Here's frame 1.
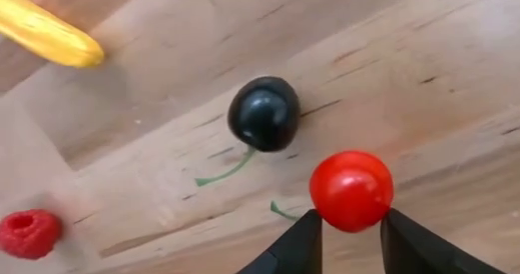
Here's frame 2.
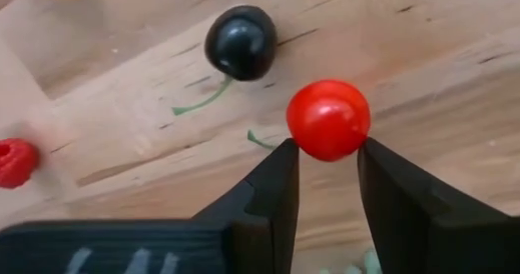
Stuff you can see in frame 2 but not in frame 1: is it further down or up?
down

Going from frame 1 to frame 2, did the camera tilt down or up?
down

